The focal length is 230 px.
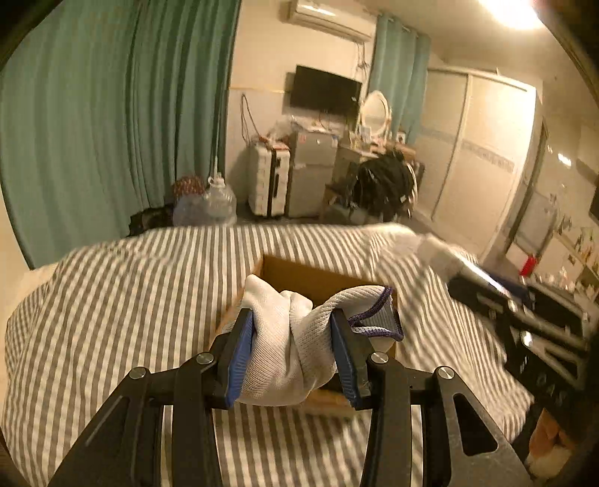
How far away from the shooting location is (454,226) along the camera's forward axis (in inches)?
80.84

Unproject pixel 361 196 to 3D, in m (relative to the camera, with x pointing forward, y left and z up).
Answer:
(1.387, -0.451, 0.386)

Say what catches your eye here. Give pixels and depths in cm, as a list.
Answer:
- open cardboard box (299,277): 36.3 cm
- white suitcase (268,184): 179.3 cm
- bundled white glove (288,344): 11.9 cm
- small fridge (310,172): 188.8 cm

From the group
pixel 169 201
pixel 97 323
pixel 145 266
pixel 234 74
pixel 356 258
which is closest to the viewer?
pixel 97 323

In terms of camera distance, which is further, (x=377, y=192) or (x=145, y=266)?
(x=377, y=192)

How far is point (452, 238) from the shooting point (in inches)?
82.65

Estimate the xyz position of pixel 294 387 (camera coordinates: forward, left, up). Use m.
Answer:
(0.113, -0.002, -0.072)

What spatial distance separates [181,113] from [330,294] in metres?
2.096

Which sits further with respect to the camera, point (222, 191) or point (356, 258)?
point (222, 191)

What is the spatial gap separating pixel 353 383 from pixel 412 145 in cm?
311.5

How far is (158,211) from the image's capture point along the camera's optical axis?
189.3 centimetres

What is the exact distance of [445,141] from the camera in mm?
1935

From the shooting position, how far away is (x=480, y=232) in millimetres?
1743

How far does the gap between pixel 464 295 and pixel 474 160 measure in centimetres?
256.3

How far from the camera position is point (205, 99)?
1604mm

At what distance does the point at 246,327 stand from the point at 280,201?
191.0cm

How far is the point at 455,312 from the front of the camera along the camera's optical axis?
0.386 meters

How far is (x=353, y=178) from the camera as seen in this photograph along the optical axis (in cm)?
135.4
